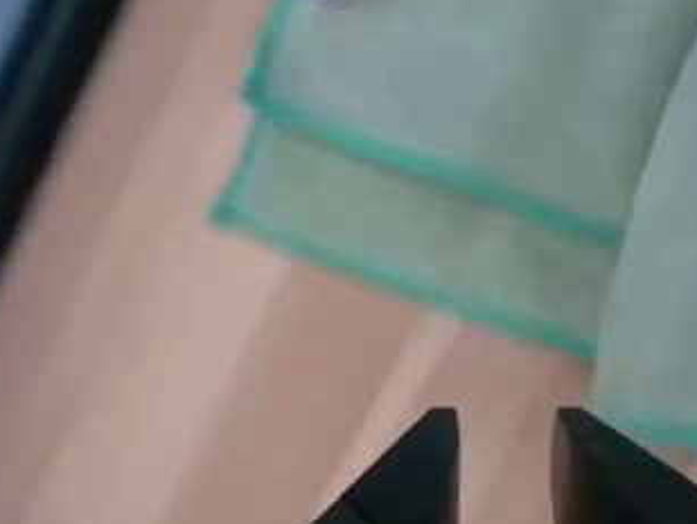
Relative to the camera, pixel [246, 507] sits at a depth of 25 centimeters.
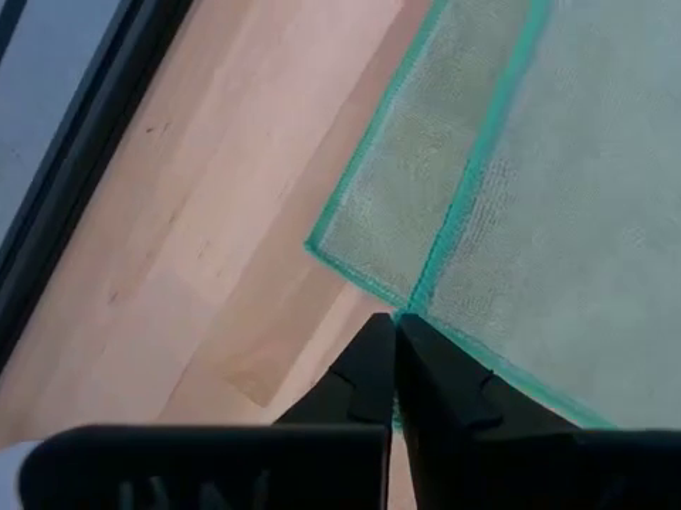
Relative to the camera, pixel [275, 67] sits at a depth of 23 centimeters.
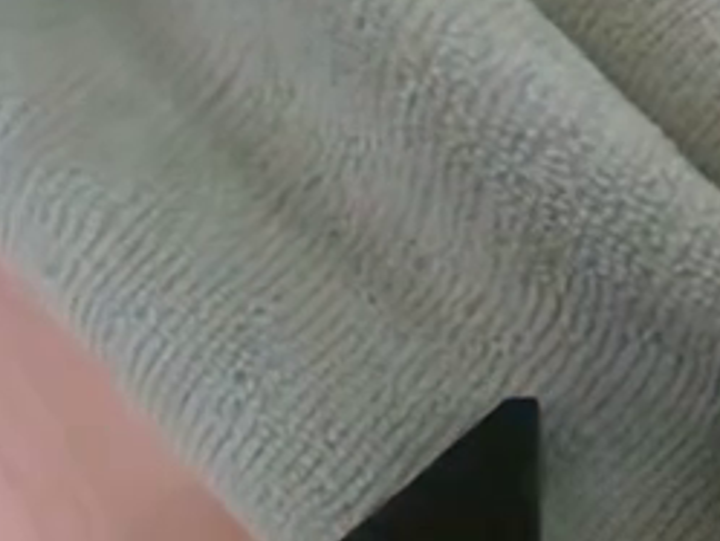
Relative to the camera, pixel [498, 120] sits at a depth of 11 centimeters.
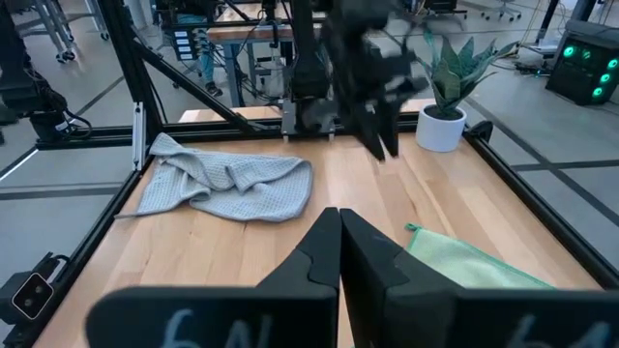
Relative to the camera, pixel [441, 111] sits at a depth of 67 centimeters.
